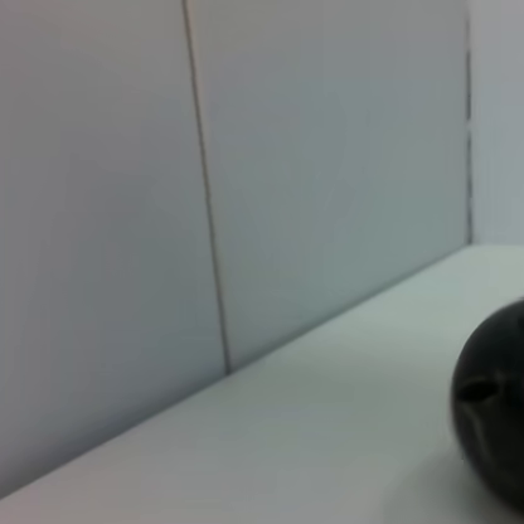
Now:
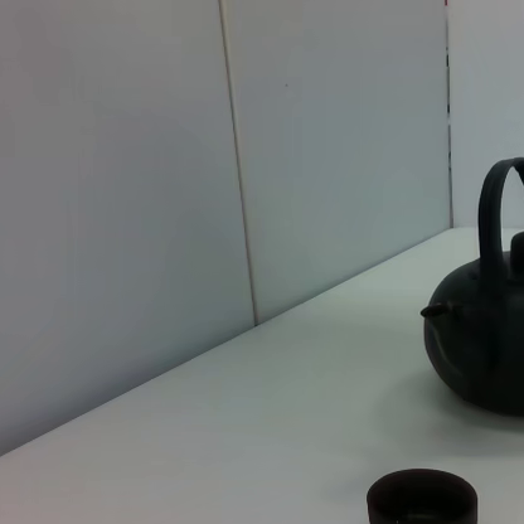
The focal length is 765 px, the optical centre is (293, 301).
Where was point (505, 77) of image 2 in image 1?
out of view
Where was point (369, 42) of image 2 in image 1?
[374, 20]
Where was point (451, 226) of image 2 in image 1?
[470, 242]
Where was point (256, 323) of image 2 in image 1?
[228, 369]
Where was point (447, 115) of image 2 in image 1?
[467, 117]
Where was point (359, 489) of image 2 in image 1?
out of view
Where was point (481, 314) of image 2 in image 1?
out of view
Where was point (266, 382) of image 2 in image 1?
[233, 461]
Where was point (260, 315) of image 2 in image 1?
[233, 358]
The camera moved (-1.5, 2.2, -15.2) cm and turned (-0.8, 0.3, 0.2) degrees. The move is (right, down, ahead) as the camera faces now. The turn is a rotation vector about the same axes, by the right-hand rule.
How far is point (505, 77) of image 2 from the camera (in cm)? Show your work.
Match in image 1: out of view, so can't triangulate
Depth by eye ~ 91.1 cm
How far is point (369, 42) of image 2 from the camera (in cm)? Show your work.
Match in image 1: (374, 20)
Lens distortion: small
Without the rotation = (374, 20) rotated by (0.8, -0.3, -0.2) degrees = (369, 8)
Parallax in y = 8 - 42 = -34 px
Pixels from centre = 8 - 301 = -293 px
Depth = (focal length * move down - pixels from centre * move ahead) / parallax = (765 * 2.2 - (-293) * (-15.2)) / (-34) = (1683 - 4453.6) / (-34) = -2770.6 / (-34) = 81.5 cm
